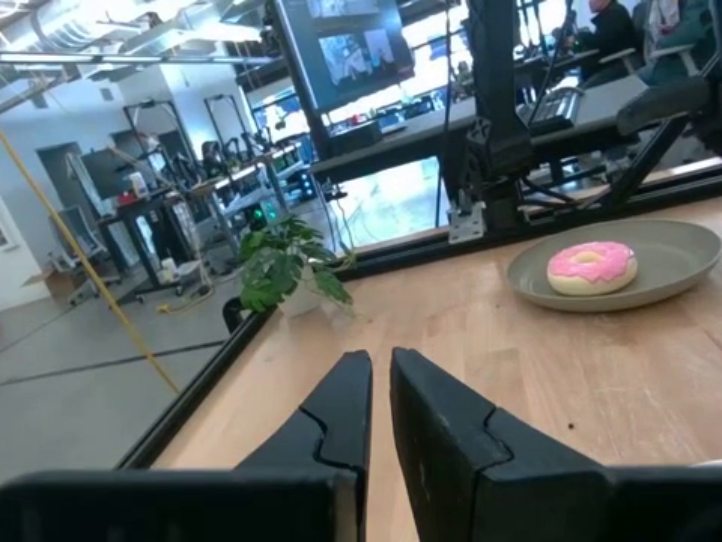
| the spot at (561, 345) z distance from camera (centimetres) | 42.7 |
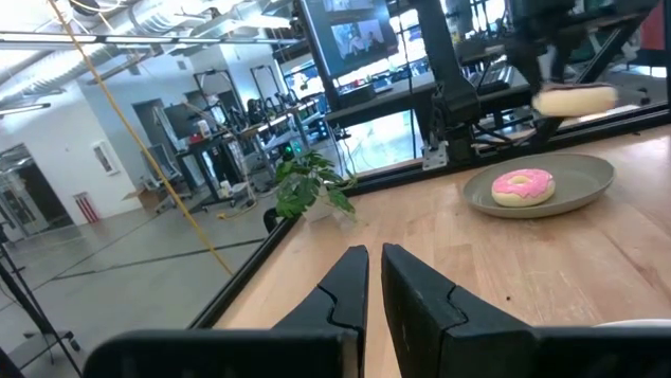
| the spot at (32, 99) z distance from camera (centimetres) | 479.0 |
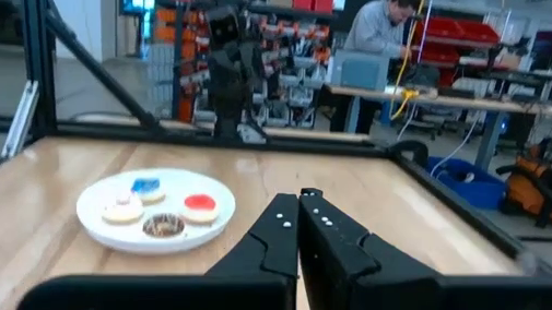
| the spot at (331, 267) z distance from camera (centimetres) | 7.1 |
